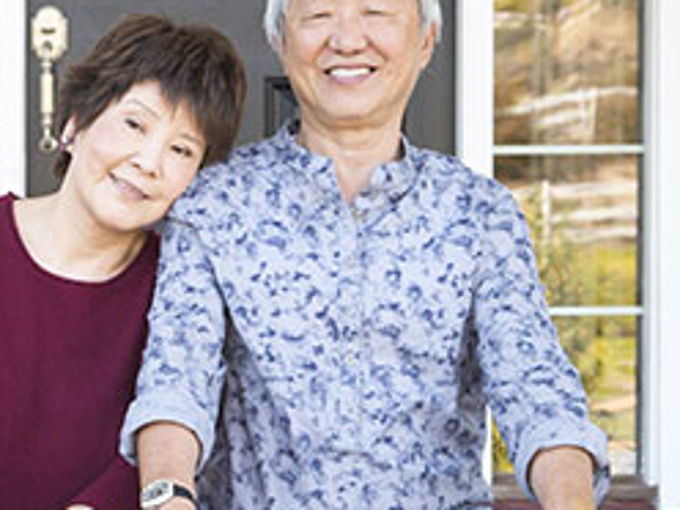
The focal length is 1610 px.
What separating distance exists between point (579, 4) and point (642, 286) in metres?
0.62

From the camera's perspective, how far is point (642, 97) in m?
3.65

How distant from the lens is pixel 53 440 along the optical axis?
185cm

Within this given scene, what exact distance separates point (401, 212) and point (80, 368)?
16.3 inches

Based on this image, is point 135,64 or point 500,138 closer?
point 135,64

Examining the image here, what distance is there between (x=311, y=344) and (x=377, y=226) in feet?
0.53

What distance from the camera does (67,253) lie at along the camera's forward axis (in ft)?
6.18

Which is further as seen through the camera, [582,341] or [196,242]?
[582,341]

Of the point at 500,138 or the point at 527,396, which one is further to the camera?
the point at 500,138

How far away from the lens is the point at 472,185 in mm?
1958

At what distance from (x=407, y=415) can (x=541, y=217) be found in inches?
72.6

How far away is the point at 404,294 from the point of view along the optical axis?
188cm

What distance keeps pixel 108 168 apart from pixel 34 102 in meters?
1.65

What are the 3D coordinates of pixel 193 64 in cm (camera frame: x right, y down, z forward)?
(-17, -22, 185)

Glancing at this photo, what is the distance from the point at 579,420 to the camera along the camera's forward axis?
71.1 inches

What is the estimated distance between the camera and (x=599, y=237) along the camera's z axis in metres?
3.67

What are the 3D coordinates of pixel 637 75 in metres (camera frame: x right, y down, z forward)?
(0.63, -0.38, 3.67)

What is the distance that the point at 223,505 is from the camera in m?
1.95

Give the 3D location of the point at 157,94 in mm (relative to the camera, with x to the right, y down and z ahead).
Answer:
(-206, -183, 1831)

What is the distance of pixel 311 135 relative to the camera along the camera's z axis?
1978 millimetres

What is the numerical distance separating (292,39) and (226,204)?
21cm
